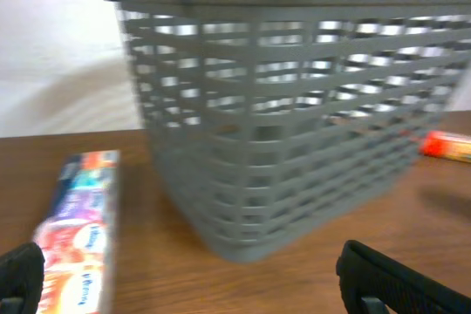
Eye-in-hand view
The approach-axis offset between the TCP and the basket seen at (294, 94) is 0.12 metres.
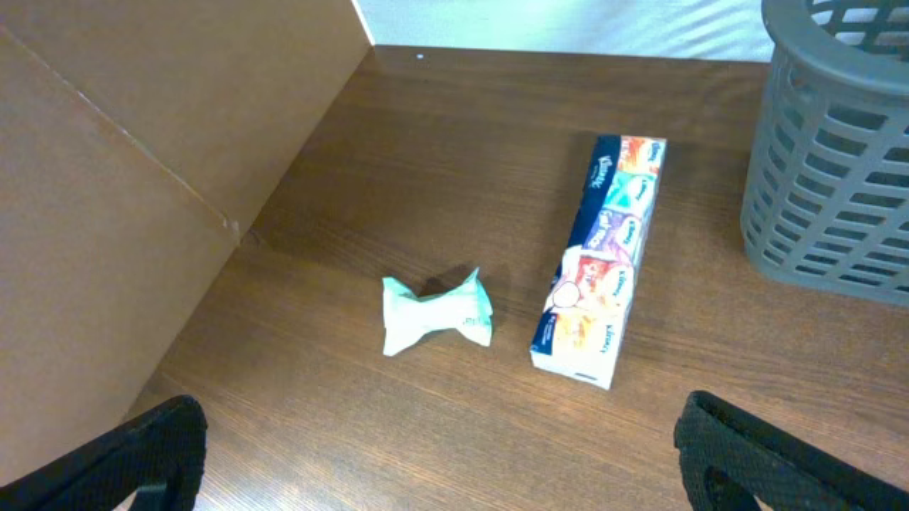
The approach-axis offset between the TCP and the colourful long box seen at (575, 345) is 0.26 metres.
